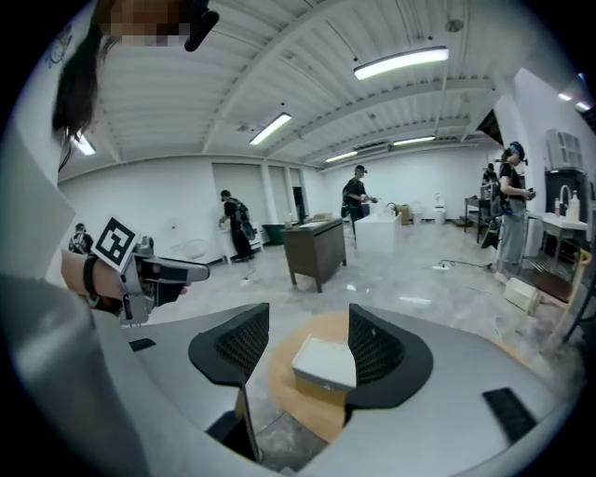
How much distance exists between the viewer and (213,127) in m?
1.869

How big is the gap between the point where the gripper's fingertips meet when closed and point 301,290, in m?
1.704

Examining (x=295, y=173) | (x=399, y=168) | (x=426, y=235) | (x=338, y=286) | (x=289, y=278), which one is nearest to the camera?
(x=338, y=286)

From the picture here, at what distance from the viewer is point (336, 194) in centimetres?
572.2

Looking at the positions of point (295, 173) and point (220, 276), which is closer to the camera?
point (220, 276)

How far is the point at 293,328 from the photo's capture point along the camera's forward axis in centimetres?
111.1

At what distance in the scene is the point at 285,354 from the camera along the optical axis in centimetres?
46.4

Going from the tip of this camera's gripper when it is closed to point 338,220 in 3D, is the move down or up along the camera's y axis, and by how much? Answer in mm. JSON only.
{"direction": "up", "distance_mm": 291}

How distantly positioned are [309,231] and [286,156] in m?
4.370

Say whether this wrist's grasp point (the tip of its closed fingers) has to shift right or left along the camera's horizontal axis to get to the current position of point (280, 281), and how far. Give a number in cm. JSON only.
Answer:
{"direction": "left", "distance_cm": 35.3}

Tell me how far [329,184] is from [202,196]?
4.741 metres

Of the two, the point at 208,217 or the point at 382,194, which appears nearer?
the point at 208,217

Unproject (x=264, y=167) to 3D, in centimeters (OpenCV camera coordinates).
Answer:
(-135.1, -230.2, 420.4)

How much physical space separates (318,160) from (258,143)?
107.22 inches

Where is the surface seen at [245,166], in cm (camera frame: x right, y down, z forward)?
(-184.6, -219.8, 385.6)

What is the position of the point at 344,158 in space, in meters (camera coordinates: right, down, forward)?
(1.506, -3.080, 4.963)

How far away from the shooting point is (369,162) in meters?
4.684

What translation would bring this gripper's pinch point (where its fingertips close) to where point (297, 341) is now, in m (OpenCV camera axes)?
(-0.027, 0.393, 0.417)

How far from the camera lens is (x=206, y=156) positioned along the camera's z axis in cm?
289.2

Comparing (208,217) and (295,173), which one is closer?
(208,217)

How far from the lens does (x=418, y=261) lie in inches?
70.73

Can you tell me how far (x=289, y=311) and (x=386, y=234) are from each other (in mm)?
2013

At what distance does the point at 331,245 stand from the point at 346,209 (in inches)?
63.94

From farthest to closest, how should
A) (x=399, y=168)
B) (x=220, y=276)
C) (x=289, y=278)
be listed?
(x=399, y=168), (x=220, y=276), (x=289, y=278)

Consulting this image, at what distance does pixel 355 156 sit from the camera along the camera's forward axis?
4655 millimetres

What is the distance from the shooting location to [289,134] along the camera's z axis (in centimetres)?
298.1

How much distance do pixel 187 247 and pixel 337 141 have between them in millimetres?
5004
